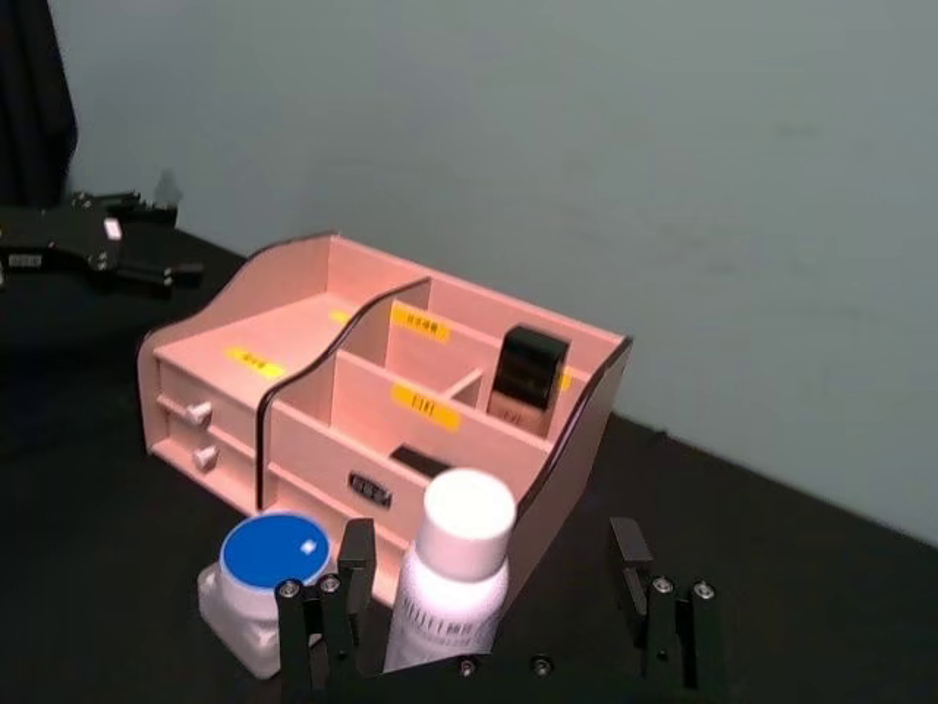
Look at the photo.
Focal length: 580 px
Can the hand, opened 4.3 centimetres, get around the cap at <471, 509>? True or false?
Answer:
true
